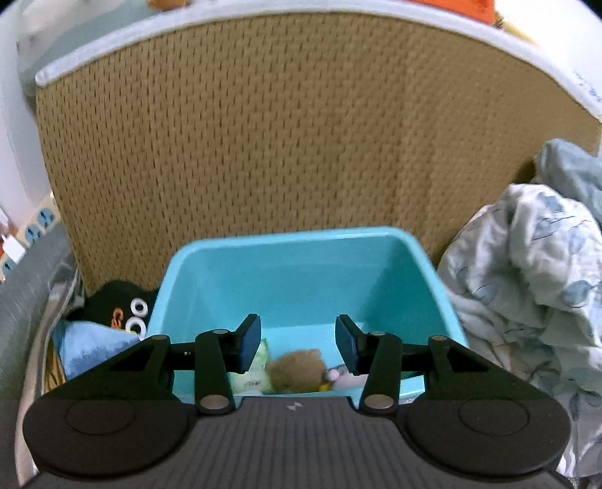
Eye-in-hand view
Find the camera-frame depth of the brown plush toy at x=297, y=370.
31.0 cm.

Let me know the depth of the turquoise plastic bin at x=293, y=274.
32.1 cm.

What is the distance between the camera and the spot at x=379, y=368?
7.6 cm.

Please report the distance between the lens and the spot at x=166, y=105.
28.8 cm.

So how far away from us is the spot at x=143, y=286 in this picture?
43.0 cm.

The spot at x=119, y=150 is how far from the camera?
30.6 cm.

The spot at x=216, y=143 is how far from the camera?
32.4 cm.

